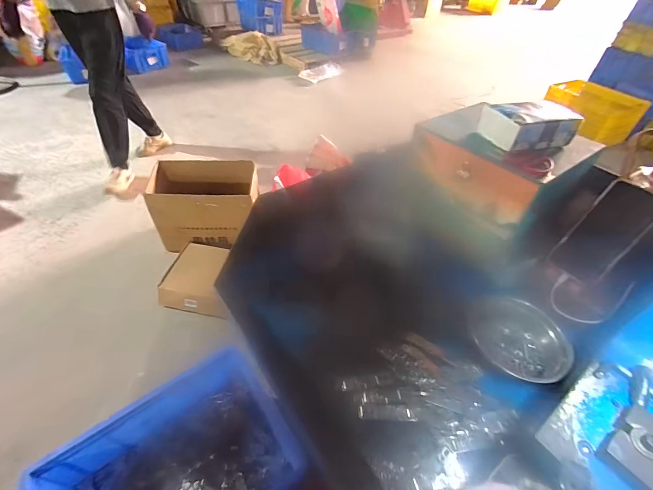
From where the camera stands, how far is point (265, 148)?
81.81 inches

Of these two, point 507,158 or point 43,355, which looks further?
point 43,355

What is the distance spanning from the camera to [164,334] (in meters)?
1.287

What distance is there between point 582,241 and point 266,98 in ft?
7.905

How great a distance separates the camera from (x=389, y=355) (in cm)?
50.3

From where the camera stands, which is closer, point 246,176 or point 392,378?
point 392,378

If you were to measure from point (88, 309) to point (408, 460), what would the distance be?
4.685 ft

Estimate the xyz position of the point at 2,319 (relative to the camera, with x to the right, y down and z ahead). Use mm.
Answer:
(-1284, 294, 1258)

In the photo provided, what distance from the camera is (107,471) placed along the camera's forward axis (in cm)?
72.6

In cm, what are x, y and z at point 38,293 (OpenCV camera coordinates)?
(-119.6, 20.2, 131.8)

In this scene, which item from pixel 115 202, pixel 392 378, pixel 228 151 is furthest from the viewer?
pixel 228 151

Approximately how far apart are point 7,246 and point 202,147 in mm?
1077

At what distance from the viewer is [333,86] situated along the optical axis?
2528 mm

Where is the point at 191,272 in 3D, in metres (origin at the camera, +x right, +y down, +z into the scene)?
(-0.533, 0.110, 1.258)

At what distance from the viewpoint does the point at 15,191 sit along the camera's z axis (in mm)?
1641

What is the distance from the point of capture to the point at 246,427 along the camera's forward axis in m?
0.818

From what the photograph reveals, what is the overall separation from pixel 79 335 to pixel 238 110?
1745 millimetres

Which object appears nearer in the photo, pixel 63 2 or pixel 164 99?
pixel 63 2

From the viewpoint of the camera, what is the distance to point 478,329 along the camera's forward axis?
54.9 centimetres

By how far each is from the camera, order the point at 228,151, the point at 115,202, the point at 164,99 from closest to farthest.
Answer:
the point at 115,202, the point at 228,151, the point at 164,99

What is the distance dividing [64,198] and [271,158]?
110.0 cm

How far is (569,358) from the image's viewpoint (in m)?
0.474

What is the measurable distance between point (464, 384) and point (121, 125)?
70.90 inches
